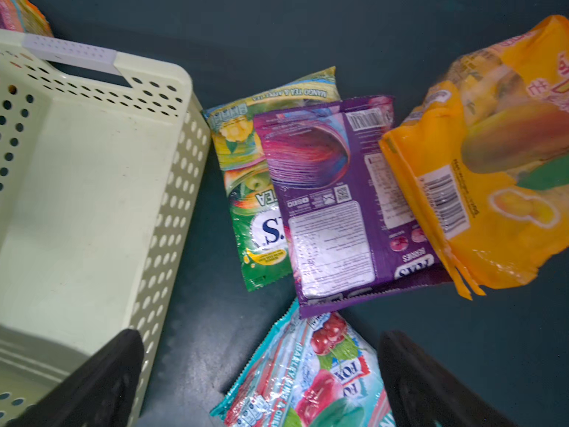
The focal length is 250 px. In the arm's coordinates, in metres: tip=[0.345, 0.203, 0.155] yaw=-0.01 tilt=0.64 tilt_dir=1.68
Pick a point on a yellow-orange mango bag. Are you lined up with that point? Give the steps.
Yellow-orange mango bag: at (505, 160)
Spot straight below the gripper: (270, 289)
Offset right in the image ≈ 0.178 m
Offset up in the image ≈ 0.097 m
Image right, in the arm's axes = (cos(yaw), sin(yaw)) = (cos(-0.01), sin(-0.01)) = (1.000, -0.010)
Image up, in the arm's axes = (-sin(yaw), cos(yaw)) = (0.010, 1.000)
Move = offset right · image right + offset up · image up = 0.178 · (1.000, -0.010) + 0.097 · (0.010, 1.000) = (0.179, 0.095) m
Goal = tip + move = (0.345, 0.203) + (0.179, 0.095) = (0.524, 0.298) m
Distance to move = √(0.179² + 0.095²) = 0.203 m
Lined up (within 0.02 m)? 0.203 ≥ 0.02, so no
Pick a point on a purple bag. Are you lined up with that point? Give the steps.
Purple bag: at (327, 203)
Spot straight below the gripper: (270, 289)
Offset right in the image ≈ 0.049 m
Offset up in the image ≈ 0.071 m
Image right, in the arm's axes = (cos(yaw), sin(yaw)) = (cos(-0.01), sin(-0.01)) = (1.000, -0.010)
Image up, in the arm's axes = (-sin(yaw), cos(yaw)) = (0.010, 1.000)
Move = offset right · image right + offset up · image up = 0.049 · (1.000, -0.010) + 0.071 · (0.010, 1.000) = (0.050, 0.071) m
Goal = tip + move = (0.345, 0.203) + (0.050, 0.071) = (0.395, 0.274) m
Distance to move = √(0.050² + 0.071²) = 0.087 m
Lined up (within 0.02 m)? 0.087 ≥ 0.02, so no
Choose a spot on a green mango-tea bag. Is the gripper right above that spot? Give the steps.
Green mango-tea bag: at (250, 179)
Spot straight below the gripper: (270, 289)
Offset right in the image ≈ -0.019 m
Offset up in the image ≈ 0.097 m
Image right, in the arm's axes = (cos(yaw), sin(yaw)) = (cos(-0.01), sin(-0.01)) = (1.000, -0.010)
Image up, in the arm's axes = (-sin(yaw), cos(yaw)) = (0.010, 1.000)
Move = offset right · image right + offset up · image up = -0.019 · (1.000, -0.010) + 0.097 · (0.010, 1.000) = (-0.018, 0.097) m
Goal = tip + move = (0.345, 0.203) + (-0.018, 0.097) = (0.327, 0.300) m
Distance to move = √((-0.018)² + 0.097²) = 0.099 m
Lined up (within 0.02 m)? 0.099 ≥ 0.02, so no
